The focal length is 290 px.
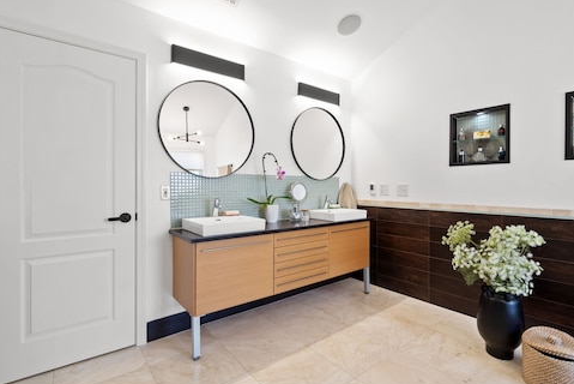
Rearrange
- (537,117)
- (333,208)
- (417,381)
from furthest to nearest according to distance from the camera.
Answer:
(333,208) > (537,117) > (417,381)

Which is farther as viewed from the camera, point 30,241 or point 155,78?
point 155,78

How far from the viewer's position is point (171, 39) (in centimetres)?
239

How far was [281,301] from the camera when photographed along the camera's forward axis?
3.01 m

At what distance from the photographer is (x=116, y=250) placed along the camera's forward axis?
87.9 inches

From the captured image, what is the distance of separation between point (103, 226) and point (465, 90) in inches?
124

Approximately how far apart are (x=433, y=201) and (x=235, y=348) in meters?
2.17

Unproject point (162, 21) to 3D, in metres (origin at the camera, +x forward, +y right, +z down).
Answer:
(2.35, -0.94, -1.32)

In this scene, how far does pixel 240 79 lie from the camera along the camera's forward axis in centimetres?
272

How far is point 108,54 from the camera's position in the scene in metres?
2.16

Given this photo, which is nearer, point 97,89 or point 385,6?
point 97,89

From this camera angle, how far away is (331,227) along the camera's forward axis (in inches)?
108

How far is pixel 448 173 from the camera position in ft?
8.72

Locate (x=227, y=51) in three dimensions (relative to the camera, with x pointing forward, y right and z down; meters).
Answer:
(2.66, -0.51, -1.25)

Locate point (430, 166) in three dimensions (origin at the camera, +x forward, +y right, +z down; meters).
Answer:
(2.80, 1.44, -0.26)

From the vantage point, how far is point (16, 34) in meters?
1.89

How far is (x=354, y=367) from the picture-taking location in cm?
191

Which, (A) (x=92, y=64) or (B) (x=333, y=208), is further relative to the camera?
(B) (x=333, y=208)

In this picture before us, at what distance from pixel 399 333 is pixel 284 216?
1.50 m

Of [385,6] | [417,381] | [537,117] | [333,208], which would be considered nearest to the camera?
[417,381]

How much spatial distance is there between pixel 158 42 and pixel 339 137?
2084 millimetres

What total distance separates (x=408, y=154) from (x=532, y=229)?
1276 millimetres

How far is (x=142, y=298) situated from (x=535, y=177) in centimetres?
313
